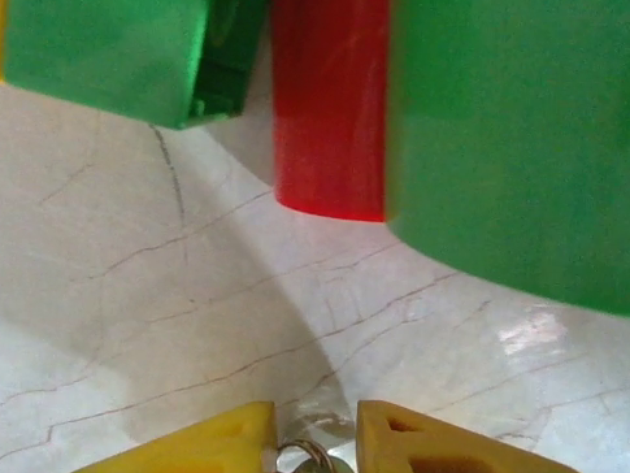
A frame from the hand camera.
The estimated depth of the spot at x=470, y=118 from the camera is 5 centimetres.
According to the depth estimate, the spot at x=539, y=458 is 7 centimetres from the camera.
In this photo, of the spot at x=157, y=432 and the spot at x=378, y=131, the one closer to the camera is the spot at x=378, y=131.
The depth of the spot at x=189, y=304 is 9 centimetres.
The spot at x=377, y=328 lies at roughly 9 centimetres from the camera.
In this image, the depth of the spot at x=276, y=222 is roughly 8 centimetres.
